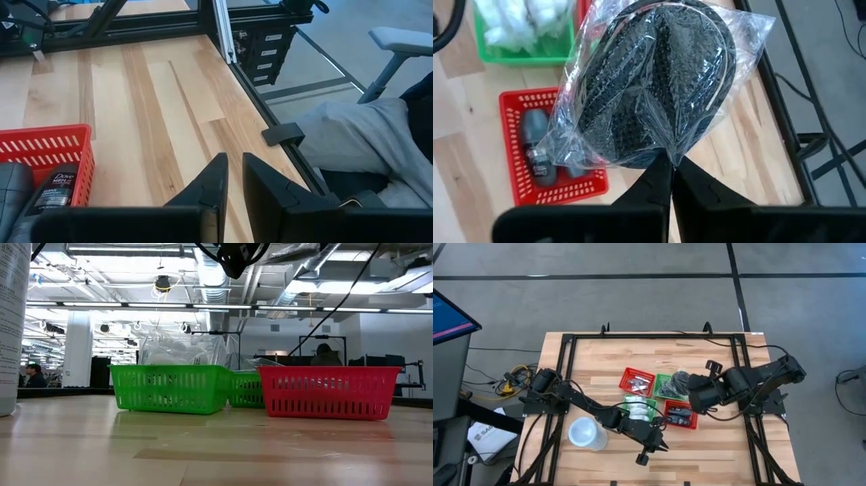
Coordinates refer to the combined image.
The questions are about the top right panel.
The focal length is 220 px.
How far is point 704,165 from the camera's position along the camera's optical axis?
0.416 meters

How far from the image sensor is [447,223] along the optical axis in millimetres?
283

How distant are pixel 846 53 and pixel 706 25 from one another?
2683 mm

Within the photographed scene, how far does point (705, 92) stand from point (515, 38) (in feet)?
0.929

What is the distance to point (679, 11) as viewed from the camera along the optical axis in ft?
0.343

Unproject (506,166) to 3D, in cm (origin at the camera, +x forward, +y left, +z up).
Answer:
(31.1, 20.4, -6.3)

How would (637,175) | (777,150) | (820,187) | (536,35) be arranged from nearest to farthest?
1. (536,35)
2. (637,175)
3. (777,150)
4. (820,187)

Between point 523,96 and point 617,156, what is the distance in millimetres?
233

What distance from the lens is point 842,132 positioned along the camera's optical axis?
6.169 ft

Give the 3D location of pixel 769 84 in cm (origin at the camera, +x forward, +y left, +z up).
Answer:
(47.7, -26.0, 8.4)

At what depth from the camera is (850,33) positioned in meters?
2.067

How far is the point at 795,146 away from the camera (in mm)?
475

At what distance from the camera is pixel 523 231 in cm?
3.7

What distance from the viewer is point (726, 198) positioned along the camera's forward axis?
6.2cm

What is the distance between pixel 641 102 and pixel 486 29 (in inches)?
10.83

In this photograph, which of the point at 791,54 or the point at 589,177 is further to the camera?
the point at 791,54

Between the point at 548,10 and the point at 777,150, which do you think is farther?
the point at 777,150
